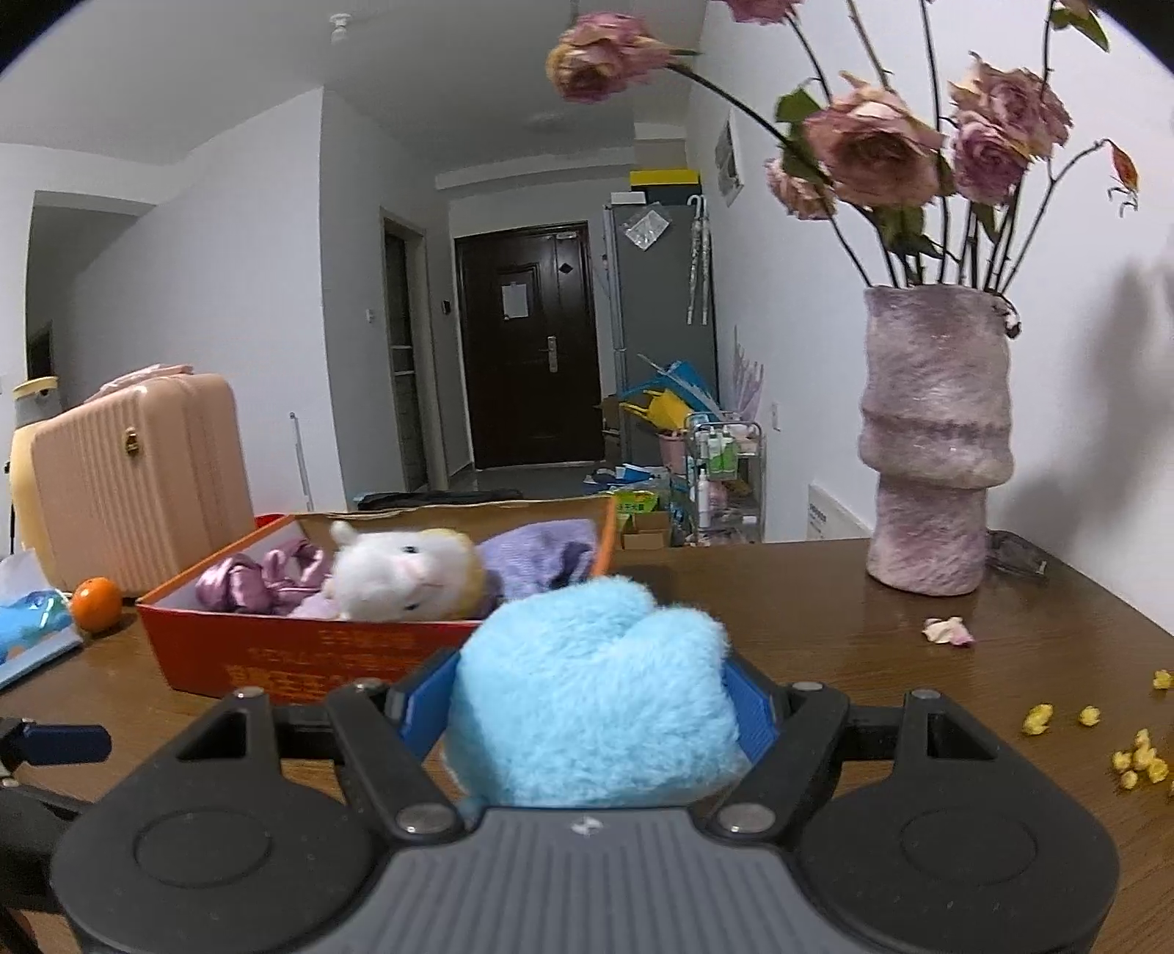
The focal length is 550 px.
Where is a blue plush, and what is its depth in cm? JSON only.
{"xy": [588, 697], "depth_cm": 11.5}
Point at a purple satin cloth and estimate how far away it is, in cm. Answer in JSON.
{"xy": [271, 588], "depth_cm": 35.7}
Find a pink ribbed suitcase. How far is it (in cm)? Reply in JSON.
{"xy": [140, 472], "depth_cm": 40.3}
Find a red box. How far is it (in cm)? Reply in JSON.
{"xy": [210, 654], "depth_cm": 28.5}
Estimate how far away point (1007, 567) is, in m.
0.40
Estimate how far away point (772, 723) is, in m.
0.10
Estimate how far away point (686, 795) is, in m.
0.11
